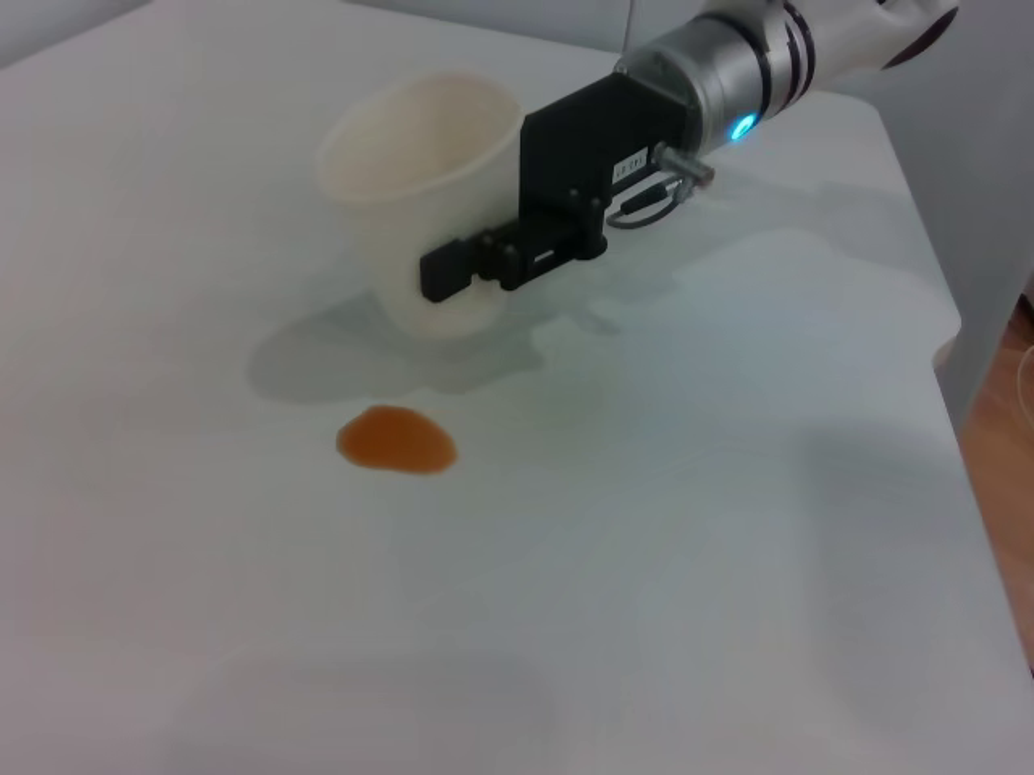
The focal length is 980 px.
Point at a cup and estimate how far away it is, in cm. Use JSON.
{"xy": [424, 196], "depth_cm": 33.5}
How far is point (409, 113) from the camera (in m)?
0.376
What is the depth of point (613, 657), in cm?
30.3
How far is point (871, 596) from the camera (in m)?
0.341
